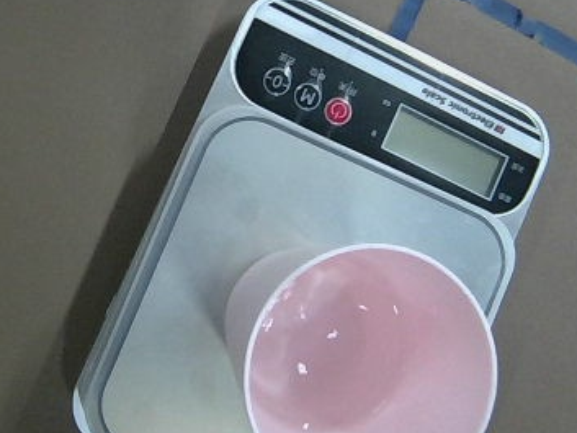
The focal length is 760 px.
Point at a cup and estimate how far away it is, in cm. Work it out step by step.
Pixel: (363, 348)
Opposite edges: (246, 401), (492, 340)
Apparent size = sqrt((492 - 246)^2 + (401 - 340)^2) = 253 px
Real size: about 9.8 cm
Distance = focal length * real size / apparent size = 760 * 9.8 / 253 = 29.4 cm
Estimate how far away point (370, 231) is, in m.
0.31
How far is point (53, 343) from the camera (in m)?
0.32
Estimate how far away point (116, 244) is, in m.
0.33
